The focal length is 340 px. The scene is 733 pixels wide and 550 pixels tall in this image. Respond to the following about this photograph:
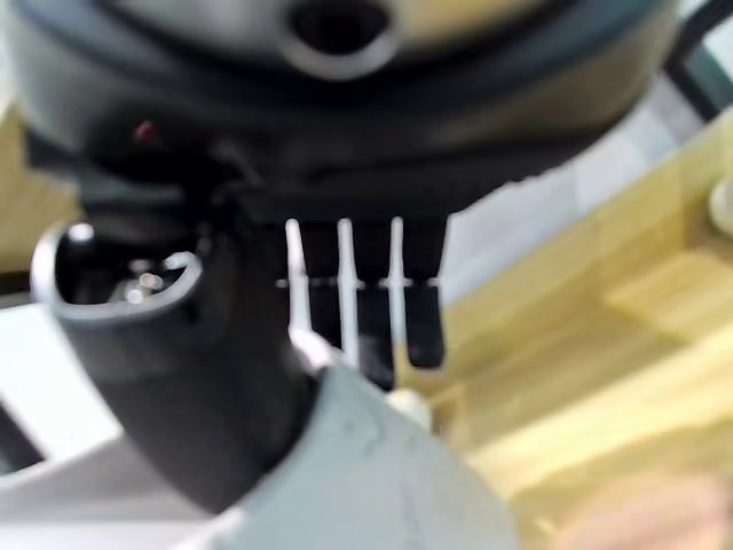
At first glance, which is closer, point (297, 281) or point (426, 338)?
point (426, 338)

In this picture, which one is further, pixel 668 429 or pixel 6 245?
pixel 6 245

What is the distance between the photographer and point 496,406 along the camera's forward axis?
285 mm

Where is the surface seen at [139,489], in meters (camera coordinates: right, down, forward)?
(-0.056, 0.050, 0.085)

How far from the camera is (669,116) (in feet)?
1.008

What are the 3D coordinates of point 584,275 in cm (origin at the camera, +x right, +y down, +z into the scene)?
(20.1, -1.2, 31.2)

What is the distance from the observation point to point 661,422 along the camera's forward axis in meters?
0.174

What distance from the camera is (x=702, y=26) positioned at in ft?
0.778

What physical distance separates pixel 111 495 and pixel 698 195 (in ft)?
1.338

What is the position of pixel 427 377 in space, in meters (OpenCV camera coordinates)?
(0.069, 0.097, 0.372)

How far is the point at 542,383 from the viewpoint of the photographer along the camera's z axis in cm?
27.0

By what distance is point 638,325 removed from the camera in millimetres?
252

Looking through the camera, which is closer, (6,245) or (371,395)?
(371,395)

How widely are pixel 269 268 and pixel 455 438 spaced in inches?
10.37

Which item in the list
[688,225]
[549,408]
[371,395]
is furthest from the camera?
[688,225]

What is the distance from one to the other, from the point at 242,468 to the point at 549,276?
1.062 ft

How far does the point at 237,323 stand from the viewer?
6.1cm

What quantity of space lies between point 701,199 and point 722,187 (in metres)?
0.021

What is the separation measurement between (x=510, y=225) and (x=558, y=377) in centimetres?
16.8

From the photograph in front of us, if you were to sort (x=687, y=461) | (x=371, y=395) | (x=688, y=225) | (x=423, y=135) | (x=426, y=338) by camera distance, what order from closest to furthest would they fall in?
(x=423, y=135)
(x=371, y=395)
(x=426, y=338)
(x=687, y=461)
(x=688, y=225)

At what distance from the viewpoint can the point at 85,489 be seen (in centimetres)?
8.6

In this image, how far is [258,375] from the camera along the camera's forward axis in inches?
2.60

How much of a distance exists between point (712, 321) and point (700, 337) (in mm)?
15
